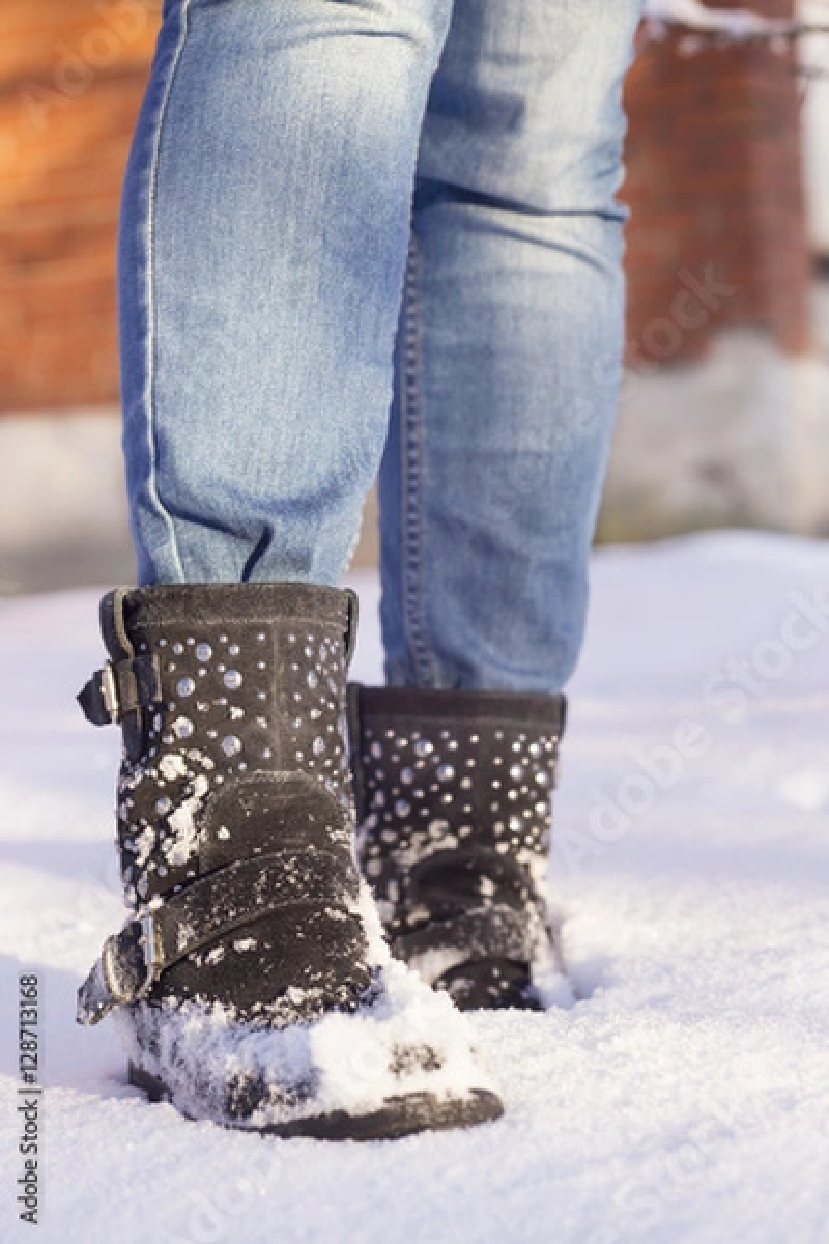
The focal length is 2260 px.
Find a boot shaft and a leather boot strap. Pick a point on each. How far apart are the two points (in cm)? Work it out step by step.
Boot shaft: pixel (222, 720), depth ≈ 108.1 cm
Leather boot strap: pixel (204, 921), depth ≈ 105.6 cm
Gap in the image plane ≈ 9.3 cm
Depth gap = 108.1 − 105.6 = 2.5 cm
Straight-line distance = √(gap in the image plane² + depth gap²) = √(9.3² + 2.5²) = 9.6 cm
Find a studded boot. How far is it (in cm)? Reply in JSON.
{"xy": [258, 878], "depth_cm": 106.5}
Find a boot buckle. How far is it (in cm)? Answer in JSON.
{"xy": [148, 952], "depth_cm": 105.3}
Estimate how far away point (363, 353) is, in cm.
113.7
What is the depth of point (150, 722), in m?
1.09
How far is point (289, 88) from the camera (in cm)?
111.8
